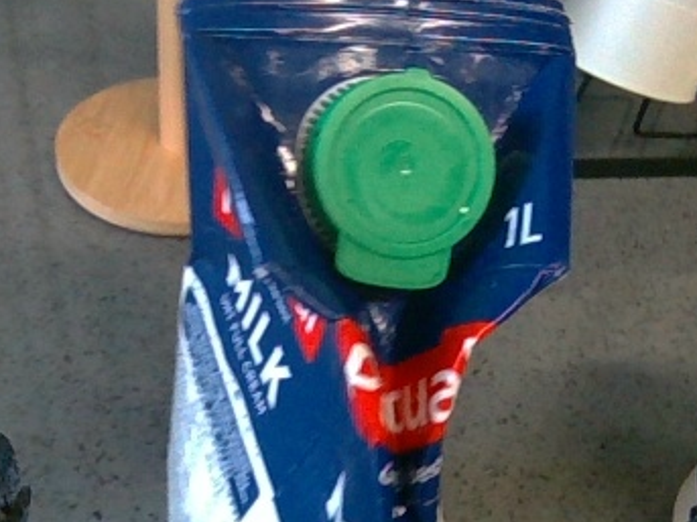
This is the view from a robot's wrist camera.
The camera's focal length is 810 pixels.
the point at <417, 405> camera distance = 128 mm
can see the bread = 0
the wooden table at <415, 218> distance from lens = no wooden table in view
